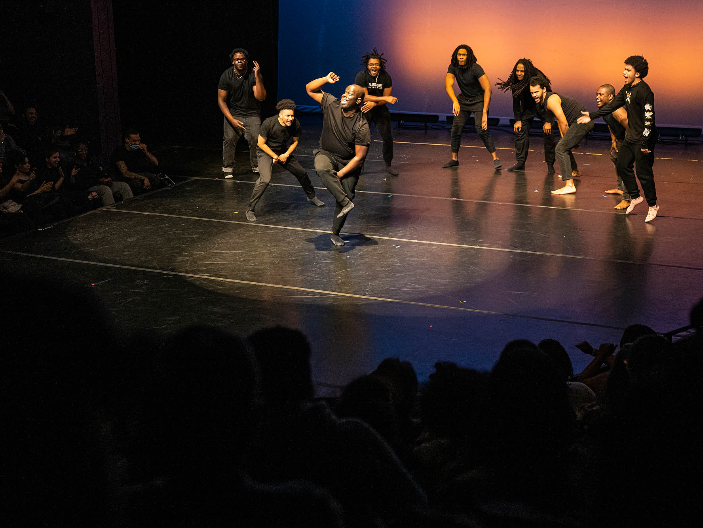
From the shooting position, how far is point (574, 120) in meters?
8.80

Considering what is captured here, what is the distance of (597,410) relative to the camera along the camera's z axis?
7.39ft

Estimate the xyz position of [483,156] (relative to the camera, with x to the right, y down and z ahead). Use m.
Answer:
(2.19, -1.78, 11.31)

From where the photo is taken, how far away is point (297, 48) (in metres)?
16.6

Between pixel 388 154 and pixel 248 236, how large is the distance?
369cm

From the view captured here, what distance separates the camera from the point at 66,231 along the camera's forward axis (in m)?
6.66

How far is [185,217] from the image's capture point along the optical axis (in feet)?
24.0

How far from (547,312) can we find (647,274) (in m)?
1.35

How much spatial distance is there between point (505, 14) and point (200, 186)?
8966 millimetres

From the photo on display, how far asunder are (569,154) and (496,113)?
7.22 meters

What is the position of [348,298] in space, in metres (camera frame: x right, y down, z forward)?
(-0.02, 0.25, 5.01)

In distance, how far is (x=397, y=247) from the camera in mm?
6301

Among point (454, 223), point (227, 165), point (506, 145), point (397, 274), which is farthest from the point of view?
point (506, 145)

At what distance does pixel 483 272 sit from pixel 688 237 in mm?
2436

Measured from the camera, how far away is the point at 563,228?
272 inches

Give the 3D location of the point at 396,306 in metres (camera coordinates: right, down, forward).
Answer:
(0.32, 0.30, 4.87)

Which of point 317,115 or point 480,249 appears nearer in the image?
point 480,249

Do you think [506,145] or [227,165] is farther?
[506,145]

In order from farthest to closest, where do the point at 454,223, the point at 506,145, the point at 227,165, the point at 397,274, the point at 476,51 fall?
the point at 476,51 → the point at 506,145 → the point at 227,165 → the point at 454,223 → the point at 397,274

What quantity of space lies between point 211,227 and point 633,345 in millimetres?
5235

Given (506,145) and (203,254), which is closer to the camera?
(203,254)

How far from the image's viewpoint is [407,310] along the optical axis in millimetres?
4801

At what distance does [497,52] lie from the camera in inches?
586
